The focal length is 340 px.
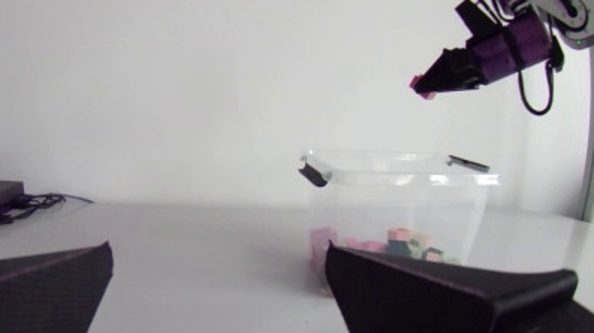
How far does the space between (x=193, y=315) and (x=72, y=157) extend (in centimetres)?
57.9

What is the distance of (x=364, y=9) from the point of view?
2.557 feet

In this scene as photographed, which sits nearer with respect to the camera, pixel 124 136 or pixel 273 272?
pixel 273 272

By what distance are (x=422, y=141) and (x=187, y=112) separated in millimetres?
611

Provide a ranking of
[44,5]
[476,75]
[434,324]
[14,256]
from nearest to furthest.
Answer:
[434,324] → [476,75] → [14,256] → [44,5]

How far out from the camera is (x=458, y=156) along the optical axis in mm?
913

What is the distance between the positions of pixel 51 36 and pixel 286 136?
2.105 feet

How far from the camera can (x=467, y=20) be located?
1.167 feet

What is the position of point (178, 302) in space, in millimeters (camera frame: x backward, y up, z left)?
(-388, -176, 144)

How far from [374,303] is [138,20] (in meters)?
0.798

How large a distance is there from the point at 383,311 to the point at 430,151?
2.909ft

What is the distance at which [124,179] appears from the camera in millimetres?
738

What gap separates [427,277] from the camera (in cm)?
6.4

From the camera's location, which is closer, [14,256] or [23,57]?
[14,256]

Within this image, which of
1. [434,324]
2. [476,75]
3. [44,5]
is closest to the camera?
[434,324]

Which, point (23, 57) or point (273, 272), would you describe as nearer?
point (273, 272)

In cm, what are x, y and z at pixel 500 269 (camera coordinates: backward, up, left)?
(-52.4, -18.2, -38.6)

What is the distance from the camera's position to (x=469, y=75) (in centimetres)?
35.8

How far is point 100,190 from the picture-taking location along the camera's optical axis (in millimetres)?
730

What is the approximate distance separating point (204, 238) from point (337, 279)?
0.542 meters

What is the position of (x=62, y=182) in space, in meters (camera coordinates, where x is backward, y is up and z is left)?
(-0.703, -0.043, 0.583)

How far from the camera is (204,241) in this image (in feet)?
1.916

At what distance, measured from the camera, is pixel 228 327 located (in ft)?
1.154
